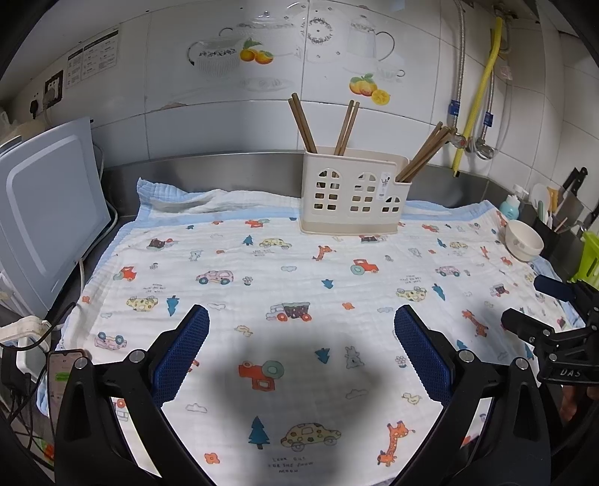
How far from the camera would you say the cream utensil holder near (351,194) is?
Estimated at 0.367 meters.
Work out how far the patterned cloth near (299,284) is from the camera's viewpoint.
Close to 0.304 meters.
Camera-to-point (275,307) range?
0.269 meters or so.
